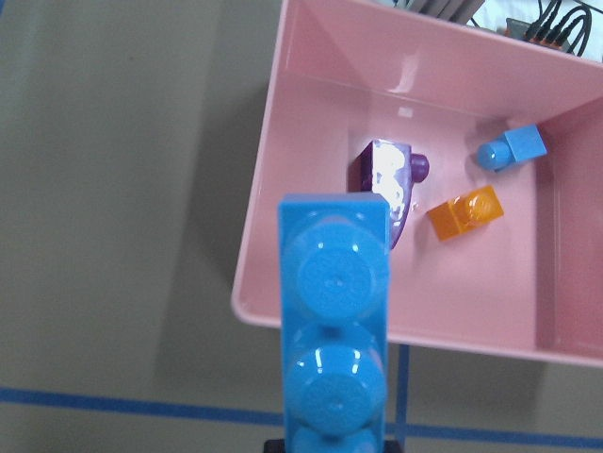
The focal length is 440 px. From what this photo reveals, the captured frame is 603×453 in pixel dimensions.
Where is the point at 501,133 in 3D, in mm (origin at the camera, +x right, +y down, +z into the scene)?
(208, -99, 457)

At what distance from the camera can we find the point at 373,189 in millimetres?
383

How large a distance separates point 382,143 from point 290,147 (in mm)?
84

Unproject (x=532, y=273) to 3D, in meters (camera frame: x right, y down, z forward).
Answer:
(0.226, 0.043, 0.430)

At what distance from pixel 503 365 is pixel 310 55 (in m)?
0.335

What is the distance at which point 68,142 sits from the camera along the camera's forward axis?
37.1 cm

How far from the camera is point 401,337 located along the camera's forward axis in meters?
0.322

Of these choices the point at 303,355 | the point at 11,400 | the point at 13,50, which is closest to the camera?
the point at 303,355

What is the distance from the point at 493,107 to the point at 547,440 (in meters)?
0.320

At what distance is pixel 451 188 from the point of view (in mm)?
432

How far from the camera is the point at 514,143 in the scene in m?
0.418

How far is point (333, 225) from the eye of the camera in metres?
0.113

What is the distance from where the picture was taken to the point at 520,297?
422mm

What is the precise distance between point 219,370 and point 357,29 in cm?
30.0

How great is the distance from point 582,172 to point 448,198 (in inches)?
5.21

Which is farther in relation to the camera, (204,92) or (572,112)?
(572,112)

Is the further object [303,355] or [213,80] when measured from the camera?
[213,80]

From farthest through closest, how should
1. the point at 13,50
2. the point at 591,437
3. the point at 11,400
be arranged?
the point at 591,437 > the point at 13,50 > the point at 11,400

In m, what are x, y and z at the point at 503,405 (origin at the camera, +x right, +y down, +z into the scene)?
(0.183, 0.160, 0.397)

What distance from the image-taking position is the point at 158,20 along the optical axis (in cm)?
41.0

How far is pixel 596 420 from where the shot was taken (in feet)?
1.348

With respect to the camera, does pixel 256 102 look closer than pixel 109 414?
No

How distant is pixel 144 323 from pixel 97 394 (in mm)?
62
